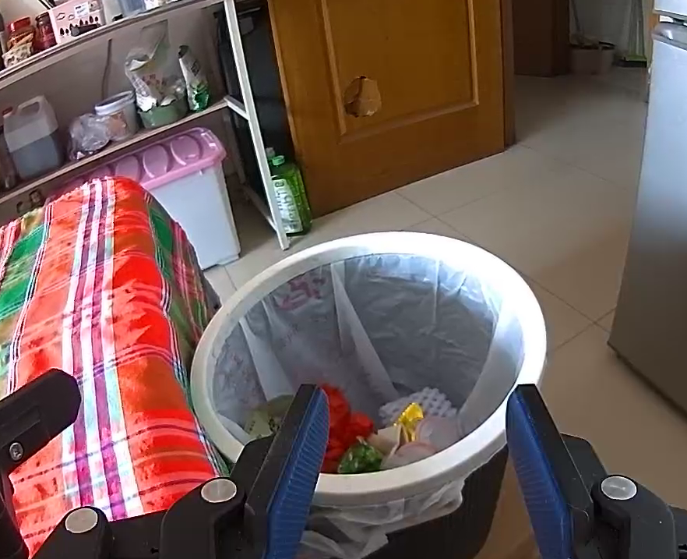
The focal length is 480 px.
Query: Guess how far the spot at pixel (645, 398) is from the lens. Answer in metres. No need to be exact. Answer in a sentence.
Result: The spot at pixel (645, 398) sits 0.7 meters from the camera.
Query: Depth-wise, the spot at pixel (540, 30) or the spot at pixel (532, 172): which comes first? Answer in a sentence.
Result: Comparing the spot at pixel (540, 30) and the spot at pixel (532, 172), the smaller distance from the camera belongs to the spot at pixel (532, 172).
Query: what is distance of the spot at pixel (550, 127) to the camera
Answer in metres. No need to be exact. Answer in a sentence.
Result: The distance between the lens and the spot at pixel (550, 127) is 1.8 meters.
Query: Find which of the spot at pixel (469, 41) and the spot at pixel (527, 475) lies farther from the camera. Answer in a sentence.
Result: As for the spot at pixel (469, 41) and the spot at pixel (527, 475), the farther away is the spot at pixel (469, 41).
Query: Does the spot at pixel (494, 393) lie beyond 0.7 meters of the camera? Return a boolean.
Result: False
